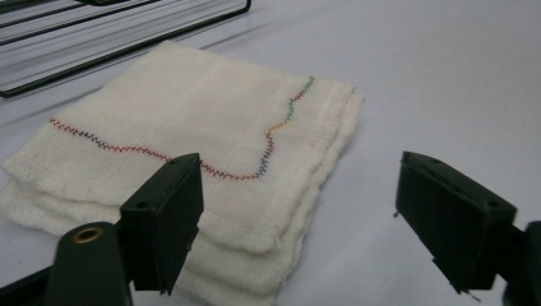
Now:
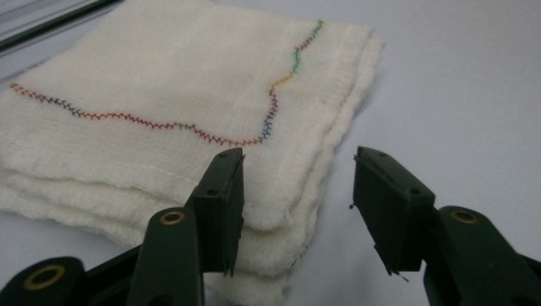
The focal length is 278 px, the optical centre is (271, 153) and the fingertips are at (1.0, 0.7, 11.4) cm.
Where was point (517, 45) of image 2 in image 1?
[478, 103]
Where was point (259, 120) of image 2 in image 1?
[257, 159]
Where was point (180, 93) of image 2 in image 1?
[190, 132]
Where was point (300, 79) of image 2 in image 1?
[293, 125]
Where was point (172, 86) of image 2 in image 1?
[183, 125]
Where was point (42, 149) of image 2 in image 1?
[71, 175]
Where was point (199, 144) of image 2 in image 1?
[205, 177]
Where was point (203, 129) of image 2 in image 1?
[209, 164]
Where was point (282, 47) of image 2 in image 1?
[279, 98]
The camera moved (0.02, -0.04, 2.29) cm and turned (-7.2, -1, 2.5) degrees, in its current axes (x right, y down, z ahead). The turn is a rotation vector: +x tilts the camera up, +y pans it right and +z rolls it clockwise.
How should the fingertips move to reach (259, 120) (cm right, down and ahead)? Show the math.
Same point in image 1: (257, 159)
Lens distortion: small
Corrected for the turn = (257, 159) rotated by (7.2, 1, -2.5) degrees = (261, 124)
Parallax in y = 124 - 120 = 4 px, too small to triangulate
Depth ≈ 13.1 cm
Right of the camera = (x - centre x) × depth / focal length = (259 - 271) × 13.1 / 278 = -0.6 cm
Down from the camera = (y - centre y) × depth / focal length = (120 - 153) × 13.1 / 278 = -1.6 cm
From the fingertips = (right, down, depth) - fingertips = (-0.6, -1.6, 13.1) - (1.0, 0.7, 11.4) = (-1.6, -2.3, 1.7) cm
If I closed now, would that point be between the fingertips? no
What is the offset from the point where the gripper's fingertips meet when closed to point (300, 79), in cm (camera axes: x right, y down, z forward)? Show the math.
Same point in image 1: (293, 125)
Lens distortion: small
Corrected for the turn = (293, 125) rotated by (7.2, 1, -2.5) degrees = (296, 88)
Parallax in y = 88 - 79 = 9 px, too small to triangulate
Depth ≈ 14.3 cm
Right of the camera = (x - centre x) × depth / focal length = (300 - 271) × 14.3 / 278 = 1.5 cm
Down from the camera = (y - centre y) × depth / focal length = (79 - 153) × 14.3 / 278 = -3.8 cm
From the fingertips = (right, down, depth) - fingertips = (1.5, -3.8, 14.3) - (1.0, 0.7, 11.4) = (0.5, -4.5, 2.9) cm
If I closed now, would that point be between the fingertips? no
